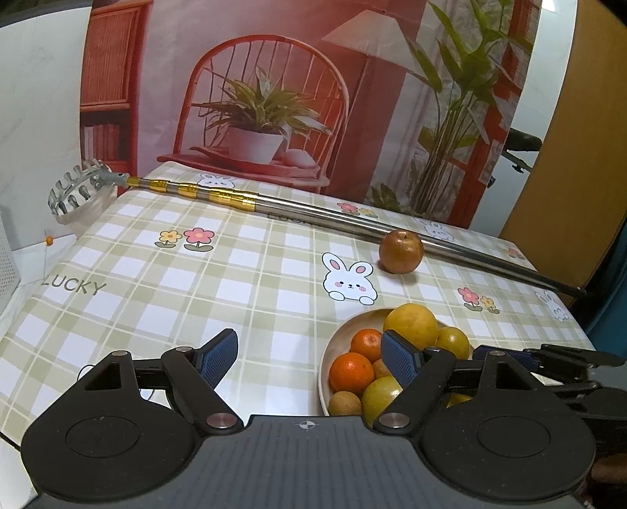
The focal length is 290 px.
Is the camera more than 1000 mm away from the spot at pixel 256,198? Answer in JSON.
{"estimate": false}
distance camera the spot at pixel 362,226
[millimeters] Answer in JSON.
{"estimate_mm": 463}
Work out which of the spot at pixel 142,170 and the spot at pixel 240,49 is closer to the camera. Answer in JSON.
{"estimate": "spot at pixel 240,49"}
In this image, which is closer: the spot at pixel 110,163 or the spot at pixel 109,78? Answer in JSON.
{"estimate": "spot at pixel 109,78"}
